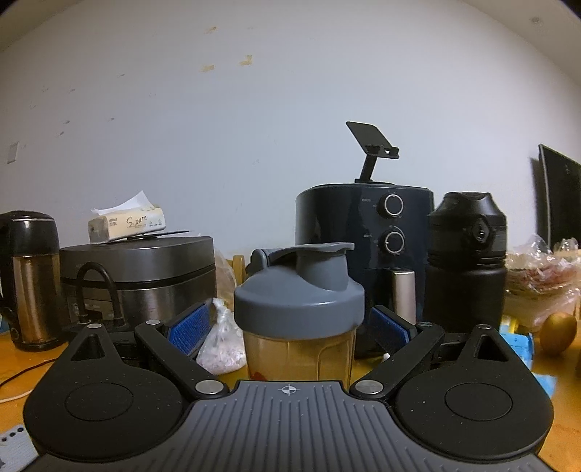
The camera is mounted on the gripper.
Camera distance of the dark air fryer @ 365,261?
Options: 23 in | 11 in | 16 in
16 in
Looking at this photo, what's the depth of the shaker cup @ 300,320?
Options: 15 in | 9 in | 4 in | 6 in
6 in
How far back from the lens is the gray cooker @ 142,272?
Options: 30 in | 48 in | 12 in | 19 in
12 in
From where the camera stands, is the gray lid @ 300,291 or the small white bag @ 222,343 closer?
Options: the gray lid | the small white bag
the gray lid
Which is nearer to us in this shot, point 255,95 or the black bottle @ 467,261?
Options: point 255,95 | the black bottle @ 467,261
the black bottle @ 467,261
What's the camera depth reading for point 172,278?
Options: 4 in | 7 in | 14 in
14 in
